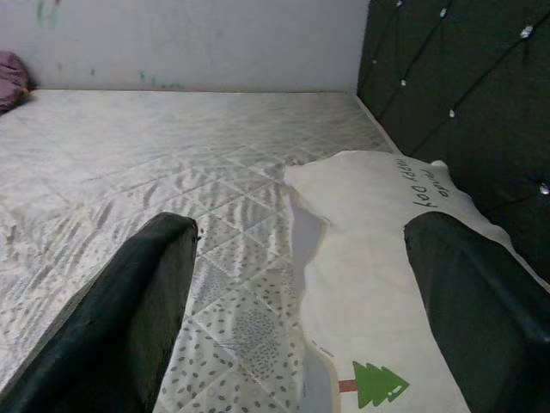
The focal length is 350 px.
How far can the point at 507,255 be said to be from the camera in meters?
0.075

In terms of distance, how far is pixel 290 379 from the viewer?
0.454m

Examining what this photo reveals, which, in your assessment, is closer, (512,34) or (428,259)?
(428,259)

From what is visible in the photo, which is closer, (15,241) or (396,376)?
(396,376)

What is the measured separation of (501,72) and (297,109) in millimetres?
716

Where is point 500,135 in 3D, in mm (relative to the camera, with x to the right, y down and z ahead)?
(381, -116, 595)

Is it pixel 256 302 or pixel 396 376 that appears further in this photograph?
pixel 256 302

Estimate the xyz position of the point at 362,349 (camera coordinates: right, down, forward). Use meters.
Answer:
(0.084, 0.141, 0.341)

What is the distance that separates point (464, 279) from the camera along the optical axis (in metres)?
0.076

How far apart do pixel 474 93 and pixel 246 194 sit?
496 mm

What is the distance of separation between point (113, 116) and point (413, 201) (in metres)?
1.013

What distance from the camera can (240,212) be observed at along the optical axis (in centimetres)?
73.6

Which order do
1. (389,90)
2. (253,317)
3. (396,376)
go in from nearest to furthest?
(396,376) < (253,317) < (389,90)

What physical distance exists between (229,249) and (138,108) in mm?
793

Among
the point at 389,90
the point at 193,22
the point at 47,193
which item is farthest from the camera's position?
the point at 193,22

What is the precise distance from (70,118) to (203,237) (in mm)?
771

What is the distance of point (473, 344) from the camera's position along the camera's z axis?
7.4 cm

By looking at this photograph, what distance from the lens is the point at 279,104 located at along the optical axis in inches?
49.91

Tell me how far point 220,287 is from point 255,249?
0.346 feet

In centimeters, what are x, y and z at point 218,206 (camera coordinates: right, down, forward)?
(-12.0, 0.5, 75.3)

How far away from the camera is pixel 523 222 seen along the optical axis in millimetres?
549

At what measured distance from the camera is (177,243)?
0.281 ft

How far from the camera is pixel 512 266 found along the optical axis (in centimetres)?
7.2
